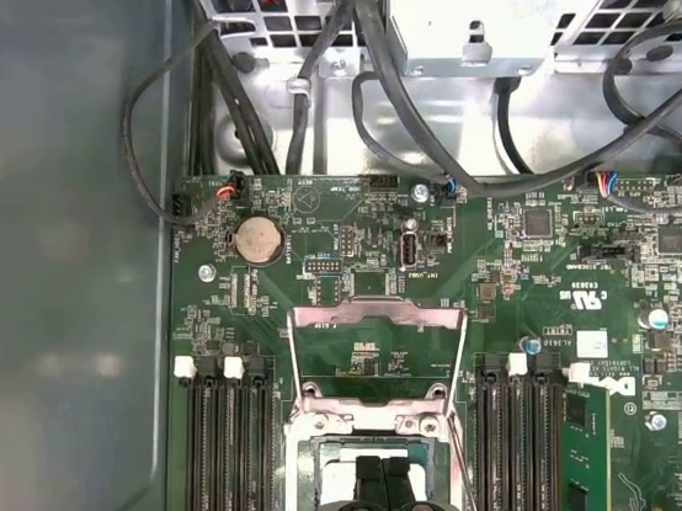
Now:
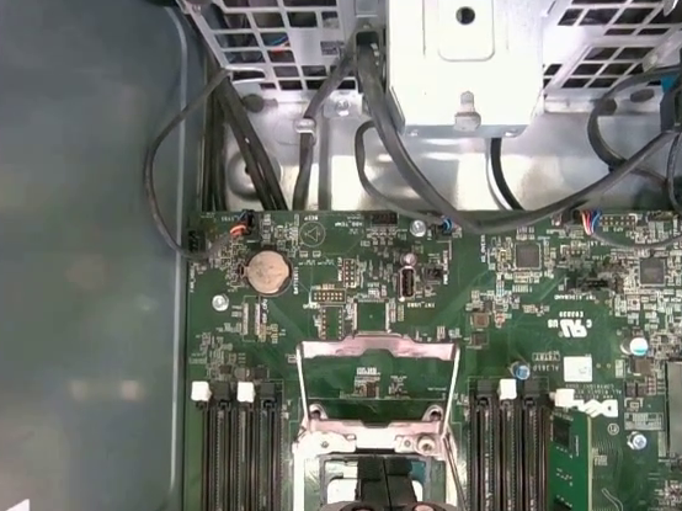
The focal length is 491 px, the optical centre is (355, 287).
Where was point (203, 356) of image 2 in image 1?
[188, 331]
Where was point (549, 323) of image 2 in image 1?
[561, 294]
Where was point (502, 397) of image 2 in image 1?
[512, 372]
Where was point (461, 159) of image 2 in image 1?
[465, 122]
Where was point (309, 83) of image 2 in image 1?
[303, 38]
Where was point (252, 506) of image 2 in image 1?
[241, 492]
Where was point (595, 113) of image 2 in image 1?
[609, 71]
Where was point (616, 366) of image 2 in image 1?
[633, 341]
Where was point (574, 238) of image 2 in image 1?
[587, 203]
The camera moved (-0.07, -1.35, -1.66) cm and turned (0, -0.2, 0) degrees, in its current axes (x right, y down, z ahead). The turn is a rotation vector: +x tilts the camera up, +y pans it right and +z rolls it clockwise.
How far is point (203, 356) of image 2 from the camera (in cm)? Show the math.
In image 1: (188, 331)
Lens distortion: small
Without the rotation = (188, 331) rotated by (0, 0.2, 0) degrees = (190, 331)
Parallax in y = 331 - 356 = -25 px
Pixels from centre = 331 - 287 = 44 px
Depth = (focal length × move down - pixels from centre × move ahead) / parallax = (491 × (-1.35) - 44 × (-1.66)) / (-25) = (-662.85 - (-73.04)) / (-25) = -589.81 / (-25) = 23.6 cm
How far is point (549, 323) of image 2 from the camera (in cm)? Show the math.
In image 1: (561, 294)
Lens distortion: small
Without the rotation = (561, 294) rotated by (0, 0.2, 0) degrees = (563, 294)
Parallax in y = 294 - 323 = -29 px
Pixels from centre = 294 - 287 = 7 px
Depth = (focal length × move down - pixels from centre × move ahead) / parallax = (491 × (-1.35) - 7 × (-1.66)) / (-29) = (-662.85 - (-11.62)) / (-29) = -651.23 / (-29) = 22.5 cm
